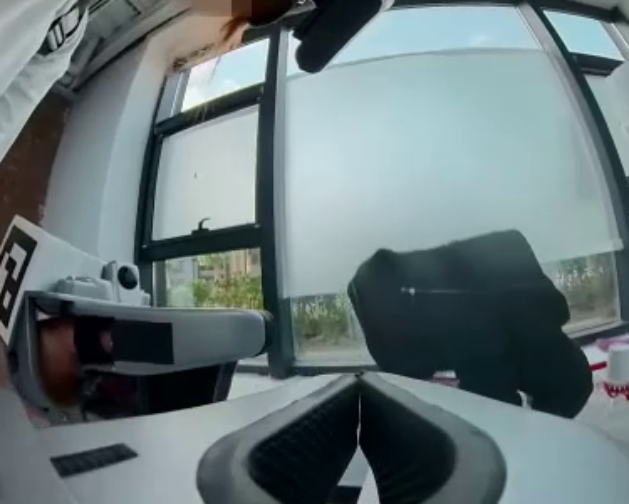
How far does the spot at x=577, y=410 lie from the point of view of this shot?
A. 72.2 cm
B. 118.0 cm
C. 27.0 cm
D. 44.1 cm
C
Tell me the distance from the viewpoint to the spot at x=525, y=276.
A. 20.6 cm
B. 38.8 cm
B
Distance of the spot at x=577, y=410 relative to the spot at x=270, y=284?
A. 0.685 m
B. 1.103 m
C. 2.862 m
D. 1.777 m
B
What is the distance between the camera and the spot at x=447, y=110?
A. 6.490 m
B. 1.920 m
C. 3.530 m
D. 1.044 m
D
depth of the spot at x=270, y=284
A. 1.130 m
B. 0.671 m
A
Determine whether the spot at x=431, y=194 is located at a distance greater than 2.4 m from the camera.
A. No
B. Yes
A
